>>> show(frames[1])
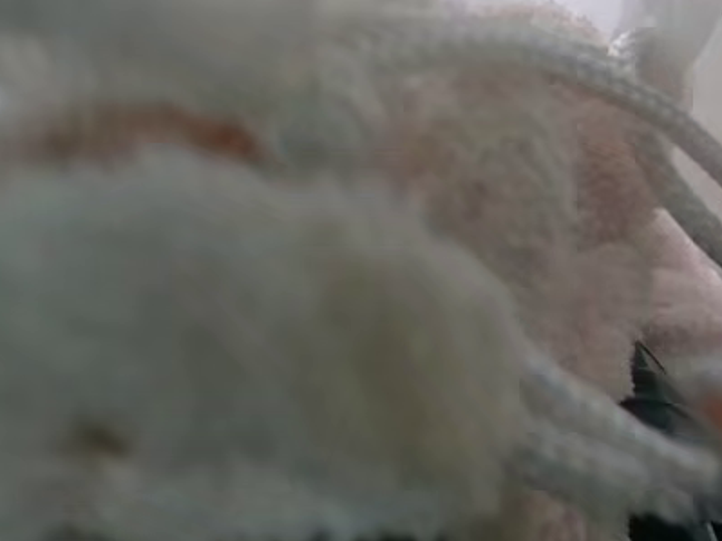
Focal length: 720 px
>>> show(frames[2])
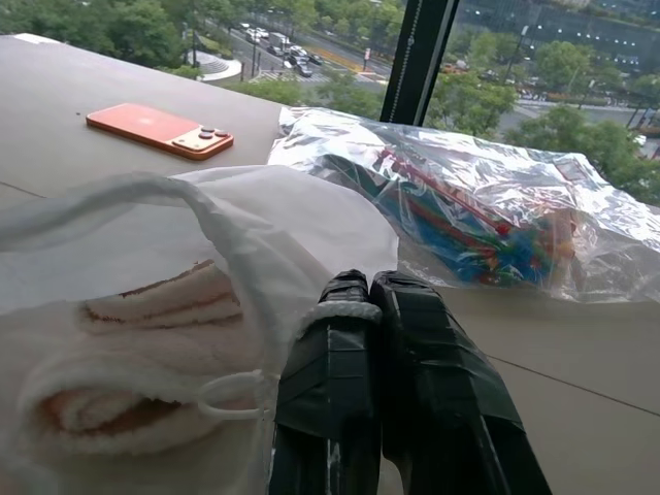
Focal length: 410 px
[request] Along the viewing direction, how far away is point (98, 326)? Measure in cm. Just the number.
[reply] 15.3
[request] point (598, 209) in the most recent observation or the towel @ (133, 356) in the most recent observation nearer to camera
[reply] towel @ (133, 356) in the most recent observation
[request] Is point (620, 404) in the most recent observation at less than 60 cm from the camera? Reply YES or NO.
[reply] YES
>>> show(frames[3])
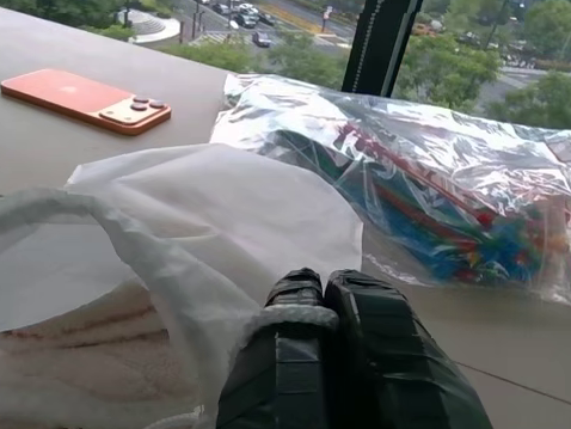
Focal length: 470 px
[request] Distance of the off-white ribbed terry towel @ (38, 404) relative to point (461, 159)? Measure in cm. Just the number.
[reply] 33.2
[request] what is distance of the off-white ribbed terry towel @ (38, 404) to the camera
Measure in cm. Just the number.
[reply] 12.9
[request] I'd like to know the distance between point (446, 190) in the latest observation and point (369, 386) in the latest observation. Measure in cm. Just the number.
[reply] 28.9
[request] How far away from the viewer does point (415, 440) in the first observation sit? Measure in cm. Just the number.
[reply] 6.0
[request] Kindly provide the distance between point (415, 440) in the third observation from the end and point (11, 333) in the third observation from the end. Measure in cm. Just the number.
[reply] 3.2
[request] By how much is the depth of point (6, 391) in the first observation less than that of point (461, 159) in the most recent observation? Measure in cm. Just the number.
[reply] 31.5
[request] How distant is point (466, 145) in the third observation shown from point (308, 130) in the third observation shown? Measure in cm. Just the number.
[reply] 13.2
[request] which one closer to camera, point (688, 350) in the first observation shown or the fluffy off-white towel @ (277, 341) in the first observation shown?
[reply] fluffy off-white towel @ (277, 341) in the first observation shown
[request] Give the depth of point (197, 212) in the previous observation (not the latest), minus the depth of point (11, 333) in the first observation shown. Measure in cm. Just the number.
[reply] 7.9
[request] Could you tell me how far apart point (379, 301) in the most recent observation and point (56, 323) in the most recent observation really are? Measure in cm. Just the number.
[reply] 10.2
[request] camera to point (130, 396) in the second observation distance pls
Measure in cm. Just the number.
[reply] 14.6
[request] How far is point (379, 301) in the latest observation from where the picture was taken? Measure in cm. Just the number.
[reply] 7.4
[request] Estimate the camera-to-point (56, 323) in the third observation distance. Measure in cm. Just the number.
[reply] 13.4
